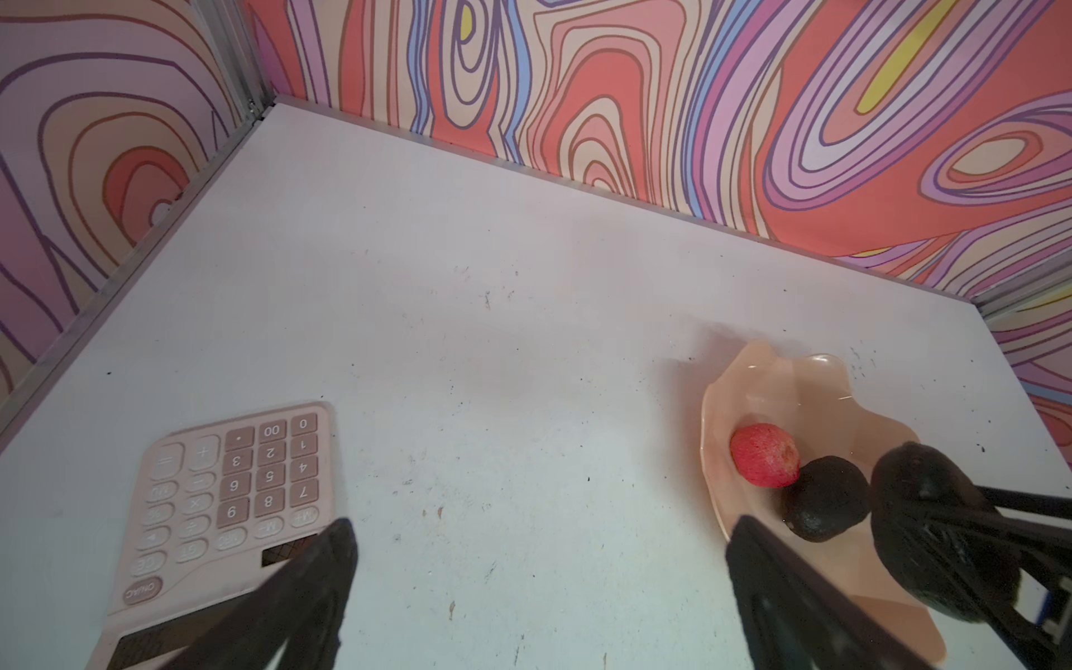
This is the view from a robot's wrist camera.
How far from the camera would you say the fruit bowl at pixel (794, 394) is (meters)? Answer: around 0.406 m
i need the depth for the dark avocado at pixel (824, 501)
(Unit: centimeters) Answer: around 32.8 cm
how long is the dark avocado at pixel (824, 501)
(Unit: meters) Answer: around 0.084 m
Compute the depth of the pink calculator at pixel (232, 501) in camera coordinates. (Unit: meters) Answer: around 0.259 m
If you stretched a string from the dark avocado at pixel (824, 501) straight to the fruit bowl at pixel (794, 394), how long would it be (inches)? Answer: around 4.4 in
